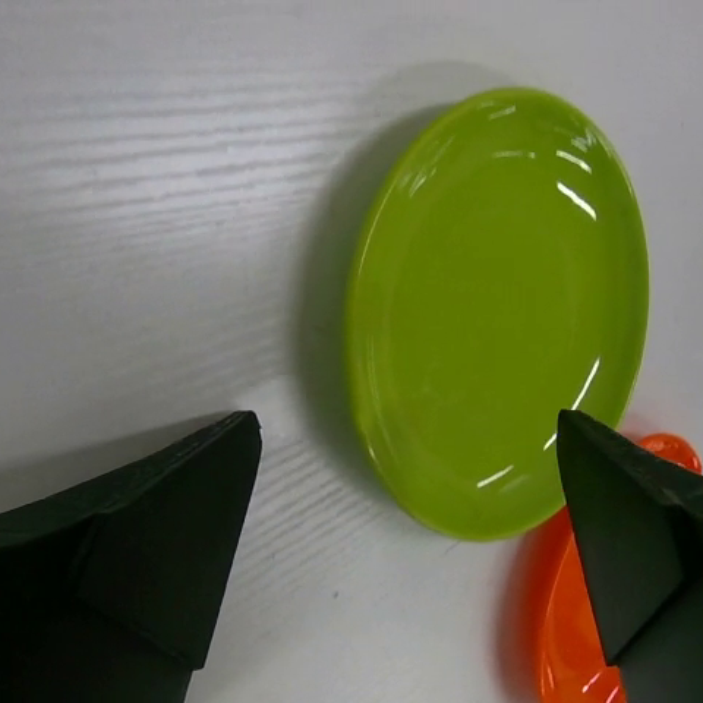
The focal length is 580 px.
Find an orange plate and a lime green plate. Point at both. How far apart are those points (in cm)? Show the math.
Orange plate: at (571, 670), depth ≈ 26.2 cm
Lime green plate: at (497, 314), depth ≈ 19.7 cm
Difference in the image plane ≈ 16.4 cm
Depth difference = 26.2 - 19.7 = 6.5 cm
Straight-line distance = √(difference in the image plane² + depth difference²) = √(16.4² + 6.5²) = 17.6 cm
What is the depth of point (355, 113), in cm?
15.5
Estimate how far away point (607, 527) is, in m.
0.110
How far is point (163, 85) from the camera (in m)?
0.123
